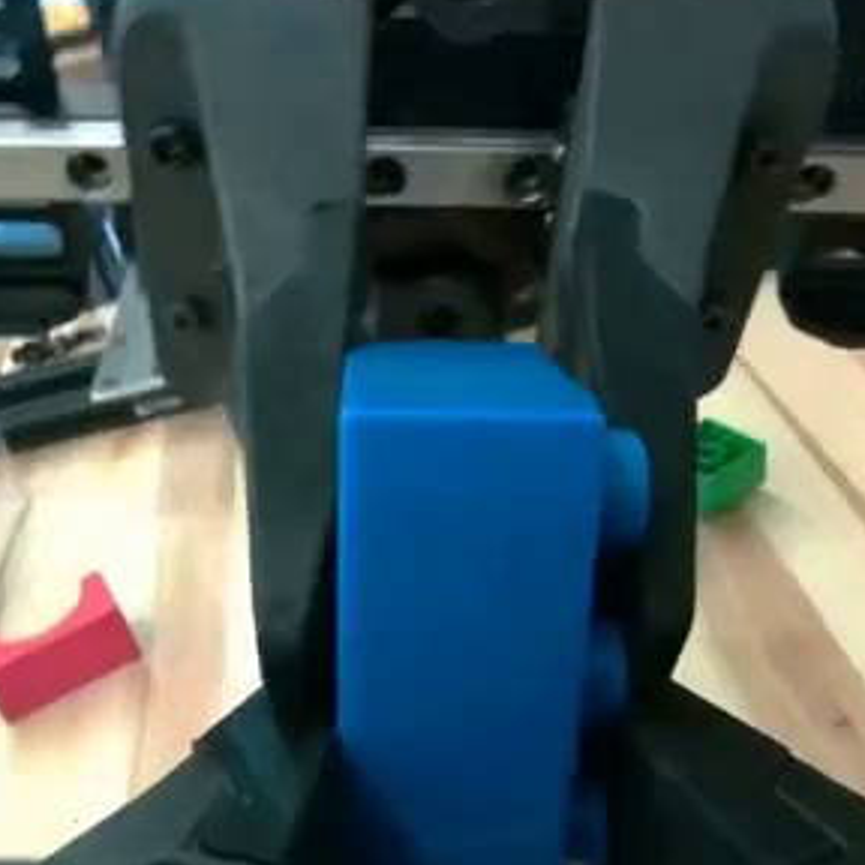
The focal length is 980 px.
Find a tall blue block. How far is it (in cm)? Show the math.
Pixel: (476, 473)
Opposite edges: (337, 690), (584, 690)
Apparent span = 584 - 337 = 247 px
Actual span ≈ 1.9 cm
Distance = focal length × actual span / apparent span = 980 × 1.9 / 247 = 7.5 cm
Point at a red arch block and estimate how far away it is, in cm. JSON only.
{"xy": [37, 668], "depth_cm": 39.1}
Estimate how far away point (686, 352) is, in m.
0.09
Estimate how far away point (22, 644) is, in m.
0.39
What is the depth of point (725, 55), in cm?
11.1
